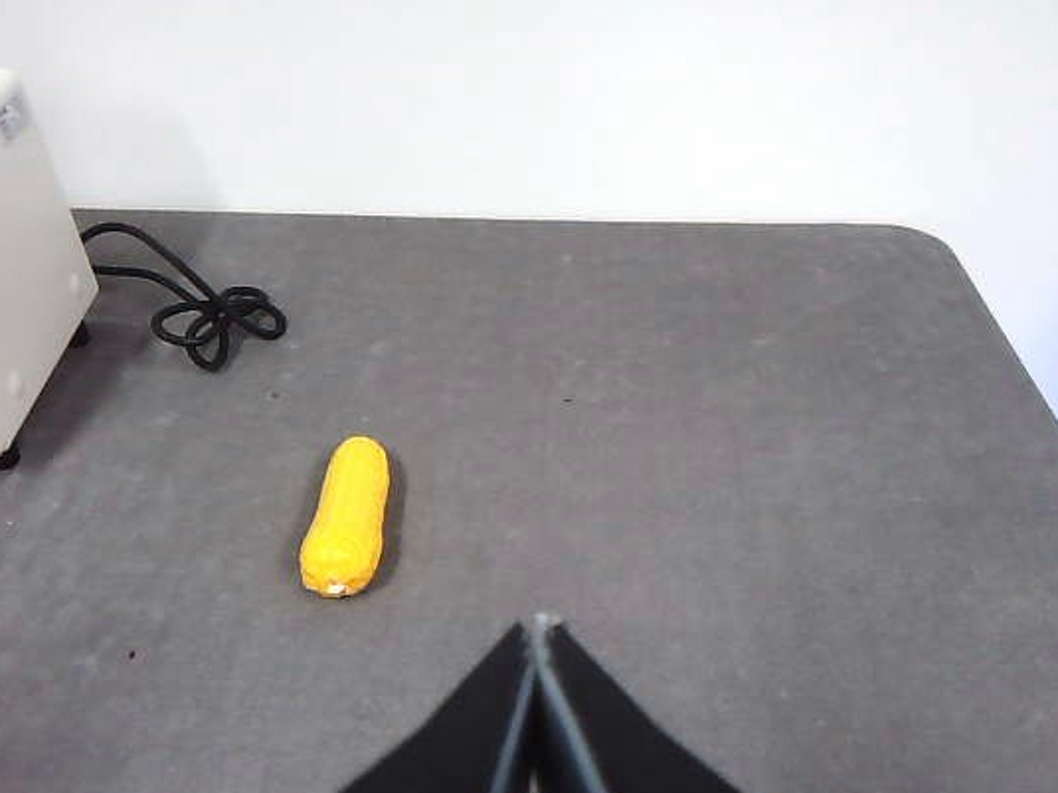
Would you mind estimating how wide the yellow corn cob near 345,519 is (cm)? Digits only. 4.4
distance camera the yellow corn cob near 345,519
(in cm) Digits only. 53.3
